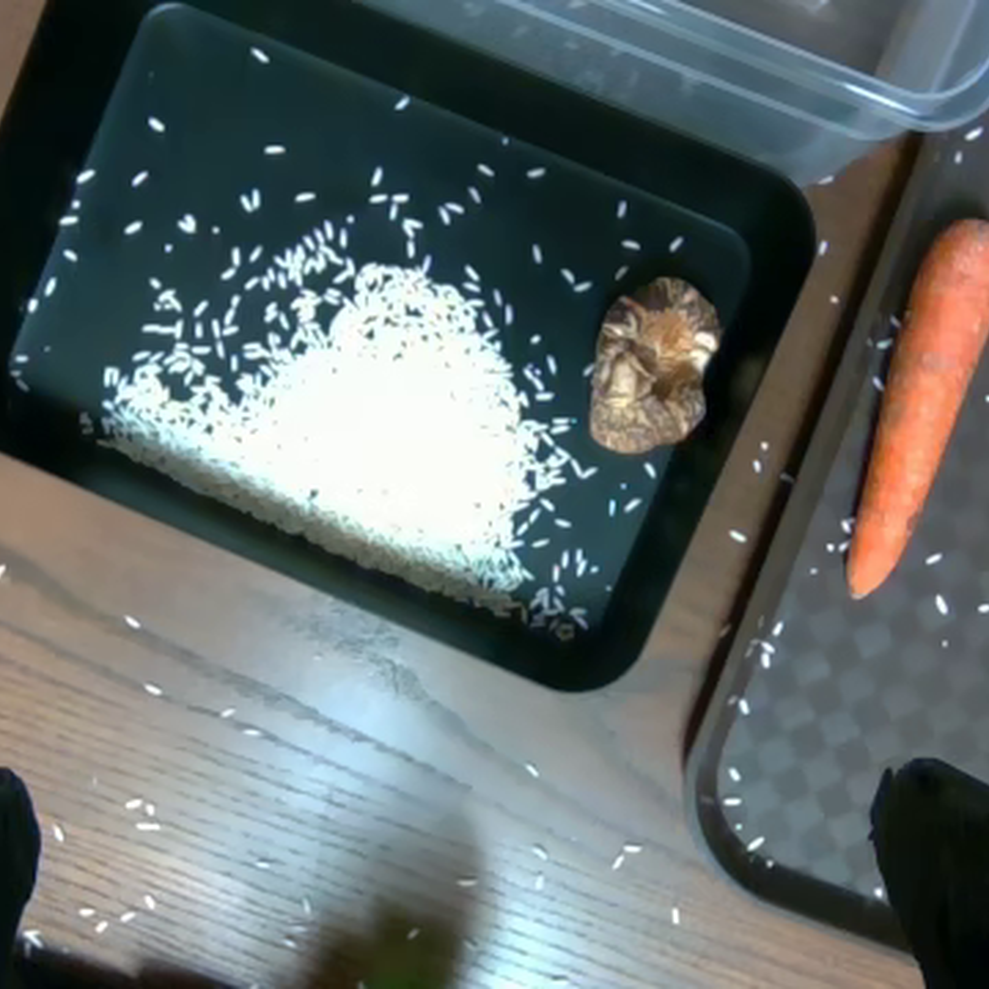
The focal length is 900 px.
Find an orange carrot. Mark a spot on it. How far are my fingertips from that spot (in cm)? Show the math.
Where the fingertips would meet: pixel (448, 811), depth ~ 9.5 cm
Orange carrot: pixel (965, 270), depth ~ 30.0 cm
Forward = object depth - fingertip depth = 30.0 - 9.5 = 20.5 cm
Right of the fingertips ~ 17.3 cm
Down from the fingertips ~ -11.0 cm
Straight-line distance = sqrt(forward**2 + right**2 + down**2) = sqrt(20.5**2 + 17.3**2 + (-11.0)**2) = 29.0 cm
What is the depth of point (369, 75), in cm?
33.2
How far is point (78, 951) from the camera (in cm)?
35.4
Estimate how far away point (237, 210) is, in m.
0.338
